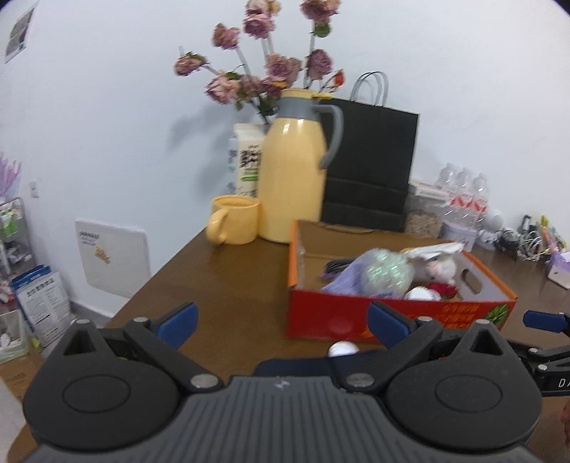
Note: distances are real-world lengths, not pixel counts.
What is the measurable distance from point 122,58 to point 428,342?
109.9 centimetres

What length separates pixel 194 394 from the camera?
54 millimetres

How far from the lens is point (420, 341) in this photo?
78mm

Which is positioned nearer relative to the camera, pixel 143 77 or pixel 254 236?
pixel 254 236

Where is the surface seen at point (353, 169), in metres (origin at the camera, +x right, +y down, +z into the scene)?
(0.173, -0.167, 0.625)

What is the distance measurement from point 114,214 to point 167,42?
0.664 m

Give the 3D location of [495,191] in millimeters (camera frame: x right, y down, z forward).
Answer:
(706, -154, 669)

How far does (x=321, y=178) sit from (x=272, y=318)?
312 mm

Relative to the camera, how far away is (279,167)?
49.8 cm

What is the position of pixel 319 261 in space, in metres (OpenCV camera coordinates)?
(0.065, 0.043, 0.481)

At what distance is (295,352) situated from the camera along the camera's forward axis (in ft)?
0.892

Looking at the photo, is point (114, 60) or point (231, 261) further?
point (114, 60)

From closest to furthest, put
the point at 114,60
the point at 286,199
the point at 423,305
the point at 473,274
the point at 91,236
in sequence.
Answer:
the point at 423,305
the point at 473,274
the point at 286,199
the point at 114,60
the point at 91,236

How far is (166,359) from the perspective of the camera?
67 millimetres

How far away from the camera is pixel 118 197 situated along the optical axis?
0.858m

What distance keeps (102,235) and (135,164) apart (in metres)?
0.363

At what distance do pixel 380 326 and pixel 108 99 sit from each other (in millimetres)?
1073

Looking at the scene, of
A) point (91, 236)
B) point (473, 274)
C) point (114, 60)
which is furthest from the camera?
point (91, 236)

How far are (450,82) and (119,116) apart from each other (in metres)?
1.100

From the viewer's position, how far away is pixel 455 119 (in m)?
0.620

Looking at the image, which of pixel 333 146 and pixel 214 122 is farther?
pixel 214 122

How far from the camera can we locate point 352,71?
62.4cm

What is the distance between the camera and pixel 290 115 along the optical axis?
480 mm
